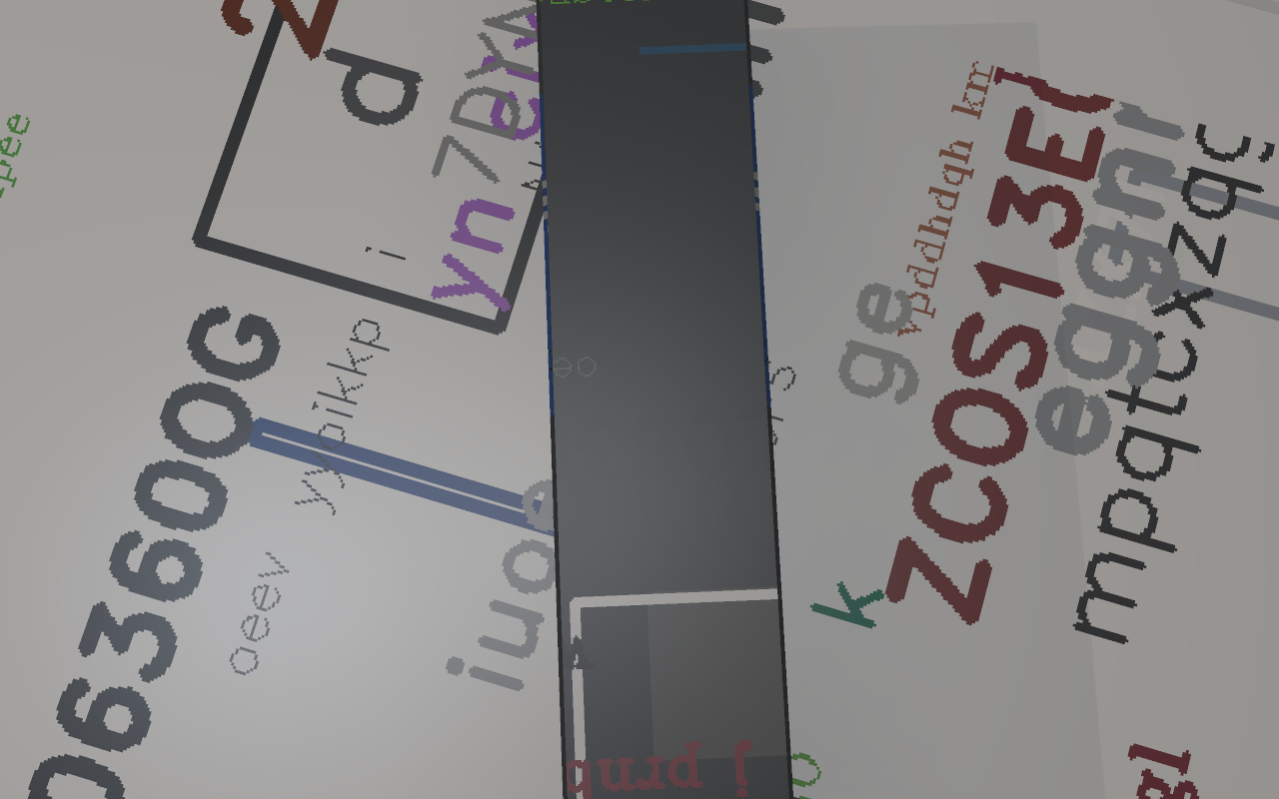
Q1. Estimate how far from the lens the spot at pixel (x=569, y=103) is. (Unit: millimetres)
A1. 318 millimeters.

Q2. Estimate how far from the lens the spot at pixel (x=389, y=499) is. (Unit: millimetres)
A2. 348 millimeters.

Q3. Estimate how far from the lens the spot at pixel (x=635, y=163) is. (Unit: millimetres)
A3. 316 millimeters.

